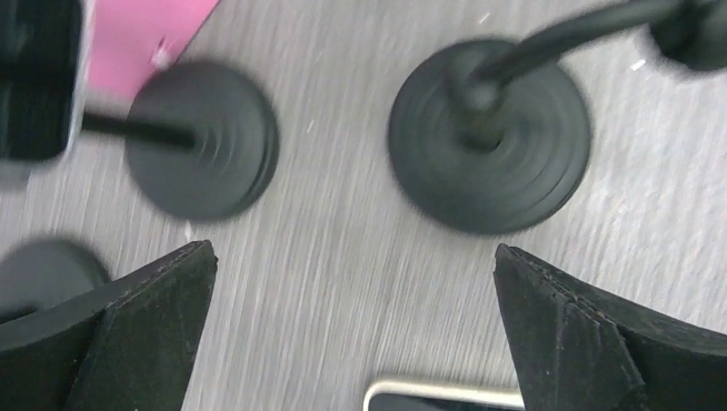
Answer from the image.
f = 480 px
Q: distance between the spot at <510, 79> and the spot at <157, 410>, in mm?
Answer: About 117 millimeters
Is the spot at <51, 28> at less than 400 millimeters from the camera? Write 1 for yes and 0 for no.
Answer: 1
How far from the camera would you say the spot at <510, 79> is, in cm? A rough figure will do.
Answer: About 12 centimeters
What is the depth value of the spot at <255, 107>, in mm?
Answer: About 301 millimeters
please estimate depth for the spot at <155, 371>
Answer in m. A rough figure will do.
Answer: About 0.11 meters
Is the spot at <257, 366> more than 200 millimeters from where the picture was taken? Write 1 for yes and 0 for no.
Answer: 1
